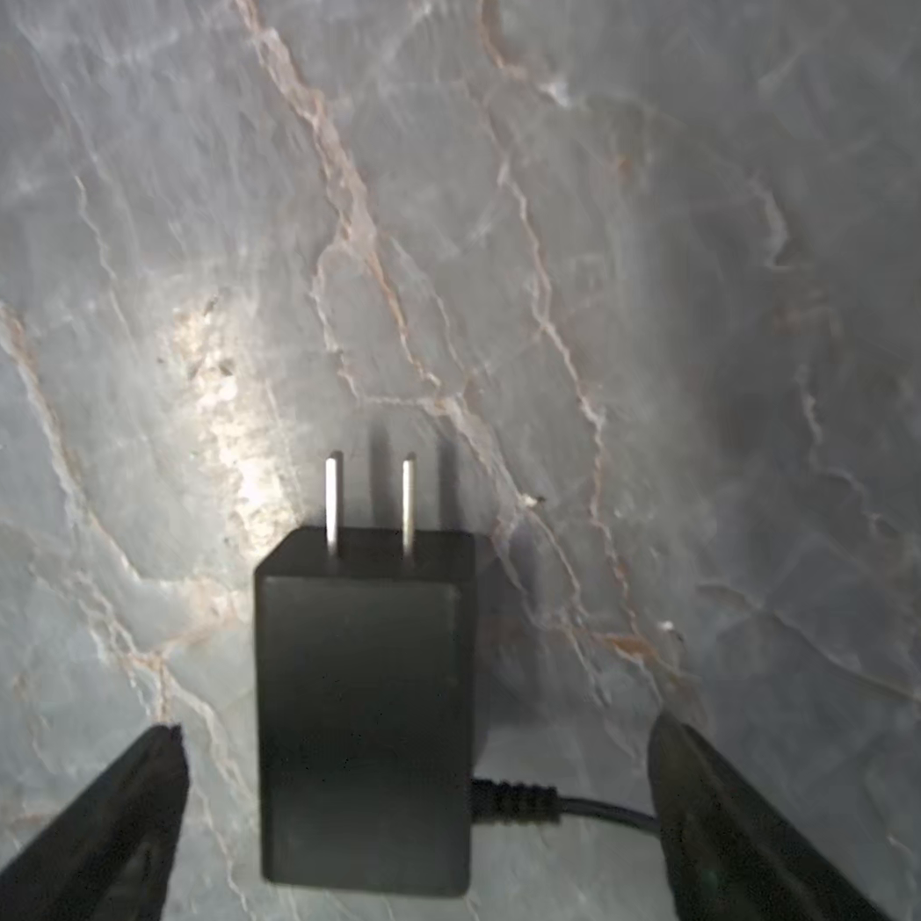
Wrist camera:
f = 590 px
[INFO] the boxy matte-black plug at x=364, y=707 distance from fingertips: 1.1 centimetres
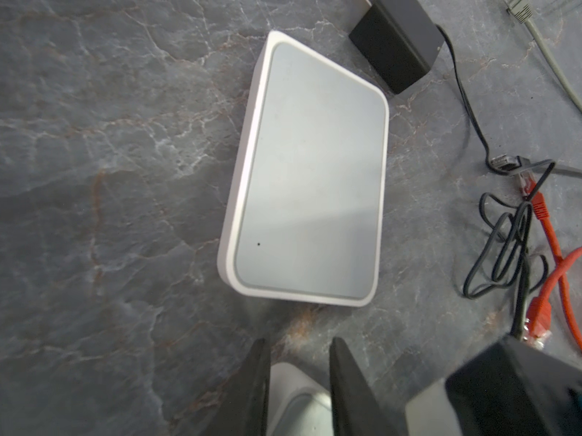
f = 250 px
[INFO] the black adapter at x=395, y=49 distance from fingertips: 16.2 centimetres
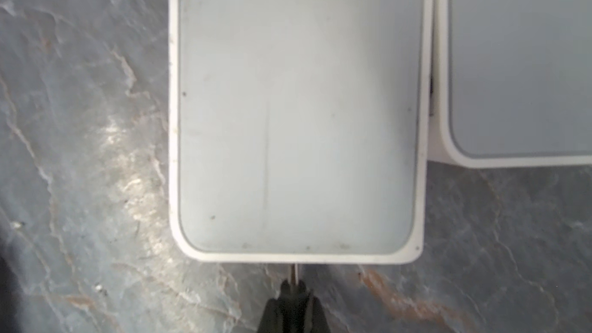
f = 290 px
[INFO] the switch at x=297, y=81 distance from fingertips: 7.0 centimetres
